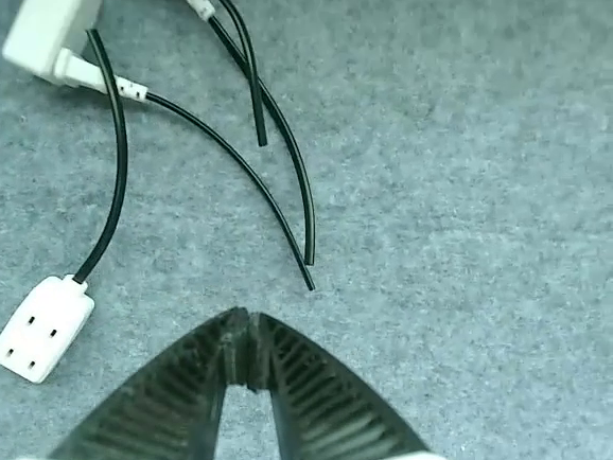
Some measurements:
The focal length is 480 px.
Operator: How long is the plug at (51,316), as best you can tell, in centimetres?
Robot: around 6 centimetres
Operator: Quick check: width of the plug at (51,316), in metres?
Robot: 0.03 metres or so.
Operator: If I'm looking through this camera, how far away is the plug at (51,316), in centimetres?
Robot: The depth is 23 centimetres.
